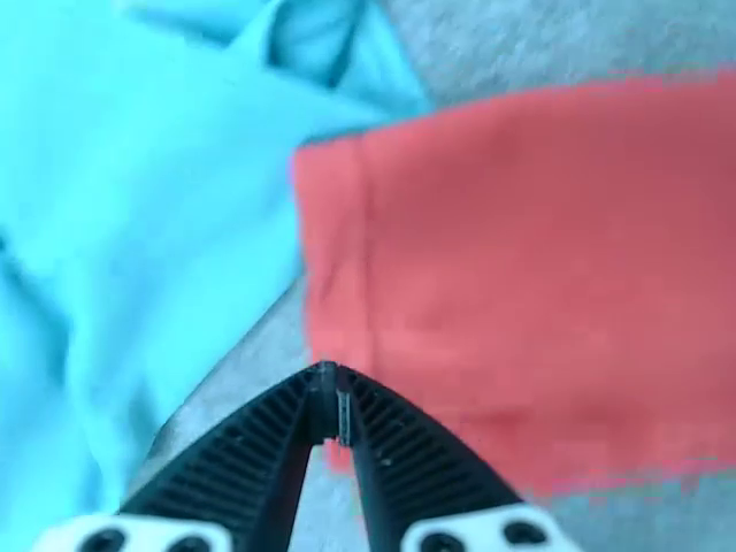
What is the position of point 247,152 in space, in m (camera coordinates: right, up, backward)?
(-0.028, 0.030, -0.135)

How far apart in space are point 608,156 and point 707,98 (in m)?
0.031

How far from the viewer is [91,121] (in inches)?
5.02

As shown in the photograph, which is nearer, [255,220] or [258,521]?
[258,521]

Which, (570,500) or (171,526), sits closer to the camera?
(171,526)

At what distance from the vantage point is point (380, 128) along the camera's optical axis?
144 mm

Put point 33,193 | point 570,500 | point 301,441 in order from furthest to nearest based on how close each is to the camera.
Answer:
point 570,500, point 33,193, point 301,441

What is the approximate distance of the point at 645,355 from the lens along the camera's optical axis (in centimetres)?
17.1

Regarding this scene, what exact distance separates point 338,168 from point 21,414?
0.418 ft

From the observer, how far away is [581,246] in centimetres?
15.7

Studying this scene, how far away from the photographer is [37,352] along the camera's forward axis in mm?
160

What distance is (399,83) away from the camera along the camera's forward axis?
0.143 m

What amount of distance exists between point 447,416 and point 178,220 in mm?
109

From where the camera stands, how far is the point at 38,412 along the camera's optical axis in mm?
170

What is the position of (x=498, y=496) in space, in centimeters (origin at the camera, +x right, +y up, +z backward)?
(2.2, -3.5, -8.2)

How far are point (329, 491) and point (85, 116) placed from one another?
0.533 feet

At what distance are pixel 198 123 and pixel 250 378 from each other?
0.319ft

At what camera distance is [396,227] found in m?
0.155

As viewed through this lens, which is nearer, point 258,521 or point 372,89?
point 258,521

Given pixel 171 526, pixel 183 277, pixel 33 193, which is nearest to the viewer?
pixel 171 526

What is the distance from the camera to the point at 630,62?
0.145m

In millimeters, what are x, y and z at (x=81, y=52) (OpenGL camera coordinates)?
(-64, 50, -121)

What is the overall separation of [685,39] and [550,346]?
96 mm
